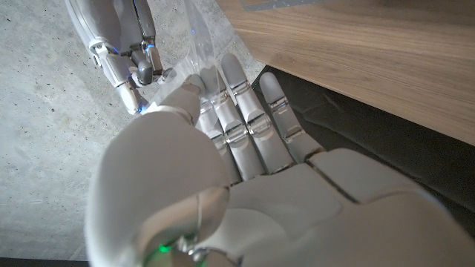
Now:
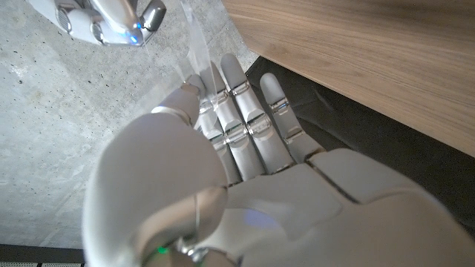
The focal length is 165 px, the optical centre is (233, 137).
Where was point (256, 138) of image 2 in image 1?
moved
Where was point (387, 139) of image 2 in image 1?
[403, 140]
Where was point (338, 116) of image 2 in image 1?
[350, 120]
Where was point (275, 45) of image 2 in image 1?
[282, 55]
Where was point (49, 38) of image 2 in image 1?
[76, 69]
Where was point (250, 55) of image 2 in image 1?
[257, 65]
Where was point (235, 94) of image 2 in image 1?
moved
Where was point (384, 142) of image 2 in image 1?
[400, 143]
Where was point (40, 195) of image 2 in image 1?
[69, 211]
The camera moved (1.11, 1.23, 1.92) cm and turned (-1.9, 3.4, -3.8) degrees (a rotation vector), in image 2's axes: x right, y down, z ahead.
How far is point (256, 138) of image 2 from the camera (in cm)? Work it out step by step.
Same point in image 1: it moved, so can't triangulate
Depth by eye ≈ 11.9 cm
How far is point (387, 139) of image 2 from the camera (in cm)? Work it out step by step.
Same point in image 1: (403, 140)
Lens distortion: small
With the camera's turn undone = (403, 140) rotated by (1.9, -3.4, 3.8) degrees = (383, 145)
Parallax in y = 145 - 139 = 6 px, too small to triangulate
Depth by eye ≈ 32.8 cm
